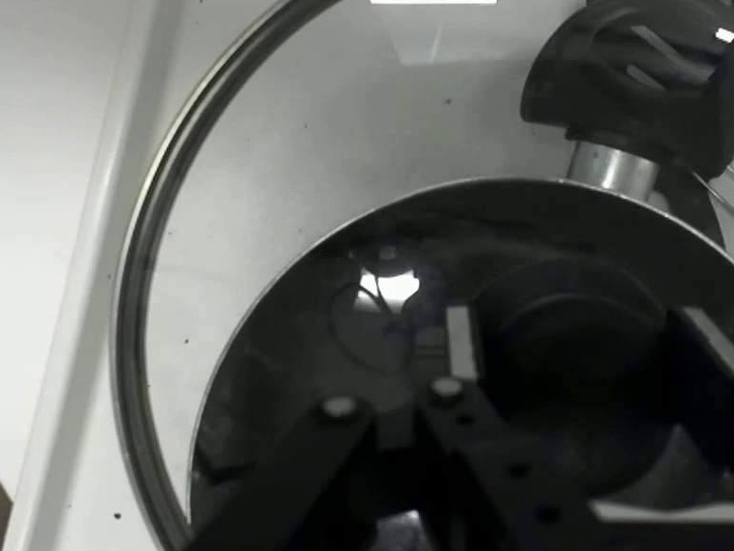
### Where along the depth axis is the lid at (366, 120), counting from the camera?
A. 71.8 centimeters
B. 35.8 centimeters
B

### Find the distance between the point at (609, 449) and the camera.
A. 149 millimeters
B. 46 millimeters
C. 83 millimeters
A

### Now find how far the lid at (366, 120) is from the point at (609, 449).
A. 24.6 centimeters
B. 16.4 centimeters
A

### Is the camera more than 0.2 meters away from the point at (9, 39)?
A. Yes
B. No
A

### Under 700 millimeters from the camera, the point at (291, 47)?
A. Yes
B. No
A

